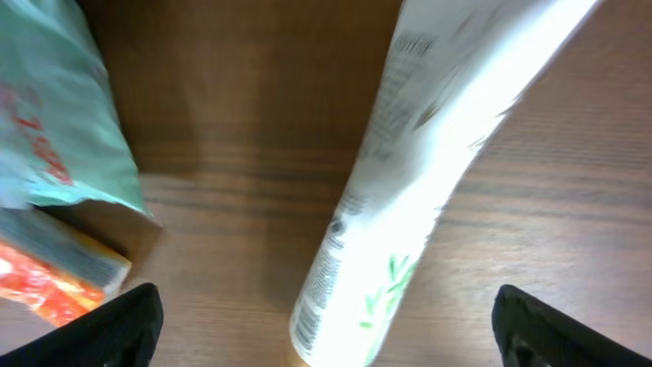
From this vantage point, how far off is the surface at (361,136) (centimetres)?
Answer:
The depth is 15.6cm.
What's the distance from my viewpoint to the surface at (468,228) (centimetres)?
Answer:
Approximately 17.4cm.
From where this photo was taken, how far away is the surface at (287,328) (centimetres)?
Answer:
20.8cm, roughly.
